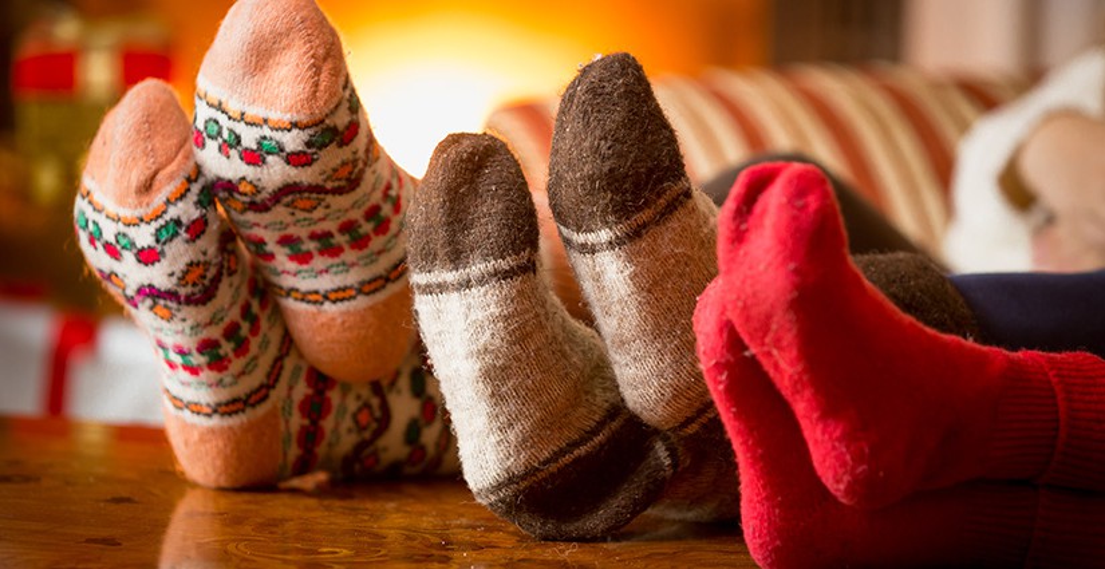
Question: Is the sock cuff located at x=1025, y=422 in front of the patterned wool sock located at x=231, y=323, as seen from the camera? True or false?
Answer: true

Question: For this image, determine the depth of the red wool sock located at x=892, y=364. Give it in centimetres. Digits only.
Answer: 90.5

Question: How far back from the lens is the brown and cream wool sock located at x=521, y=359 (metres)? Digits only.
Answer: 1.029

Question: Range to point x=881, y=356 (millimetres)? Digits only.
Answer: 902

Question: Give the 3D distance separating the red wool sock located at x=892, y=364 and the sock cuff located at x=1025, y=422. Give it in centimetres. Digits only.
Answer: 8.6

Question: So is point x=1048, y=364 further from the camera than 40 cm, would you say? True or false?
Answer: true

